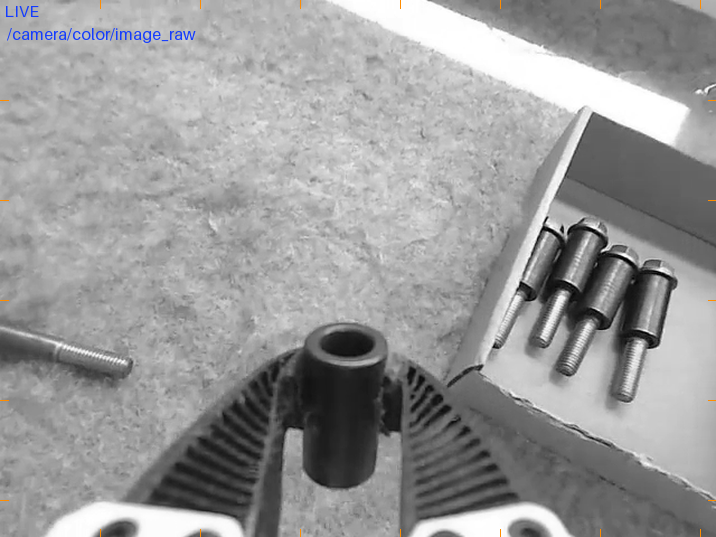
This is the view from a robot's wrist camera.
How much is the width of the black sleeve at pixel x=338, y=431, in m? 0.018
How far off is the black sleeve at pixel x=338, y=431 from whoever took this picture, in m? 0.117
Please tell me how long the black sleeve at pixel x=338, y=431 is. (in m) 0.040
